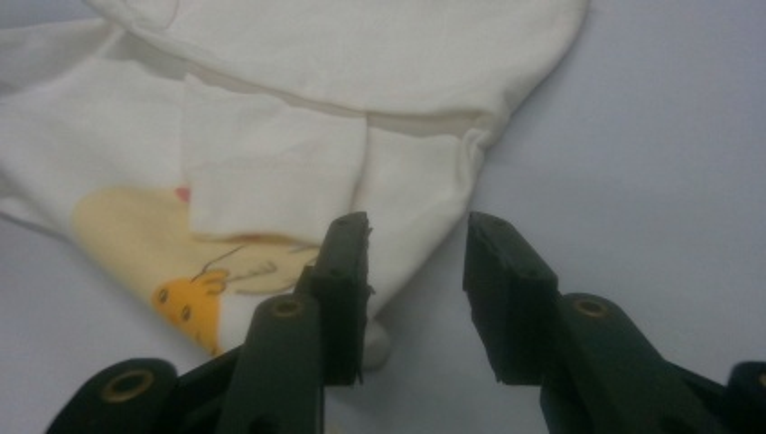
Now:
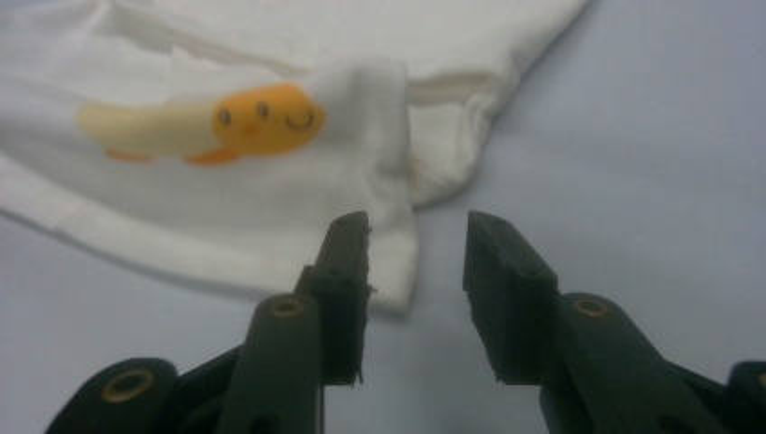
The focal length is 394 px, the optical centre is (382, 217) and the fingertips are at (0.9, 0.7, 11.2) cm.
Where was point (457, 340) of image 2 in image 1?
[457, 340]
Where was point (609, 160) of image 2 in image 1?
[593, 187]
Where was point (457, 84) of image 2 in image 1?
[455, 118]
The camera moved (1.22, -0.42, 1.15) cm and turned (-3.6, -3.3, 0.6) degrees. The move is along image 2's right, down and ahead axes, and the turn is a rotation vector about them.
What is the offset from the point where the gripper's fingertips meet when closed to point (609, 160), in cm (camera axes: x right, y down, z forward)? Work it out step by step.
Same point in image 1: (593, 187)
Lens distortion: small
Corrected for the turn = (593, 187) rotated by (3.6, 3.3, -0.6) degrees = (624, 158)
Parallax in x = 624 - 609 = 15 px
Pixels from centre = 624 - 382 = 242 px
Depth = (focal length × move right - pixels from centre × move ahead) / parallax = (394 × 1.22 - 242 × 1.15) / 15 = (480.68 - 278.3) / 15 = 202.38 / 15 = 13.5 cm
Right of the camera = (x - centre x) × depth / focal length = (609 - 382) × 13.5 / 394 = 7.8 cm
Down from the camera = (y - centre y) × depth / focal length = (160 - 217) × 13.5 / 394 = -2.0 cm
Offset = (right, down, depth) - fingertips = (7.8, -2.0, 13.5) - (0.9, 0.7, 11.2) = (6.9, -2.7, 2.3) cm
Is that point where the fingertips would close? no
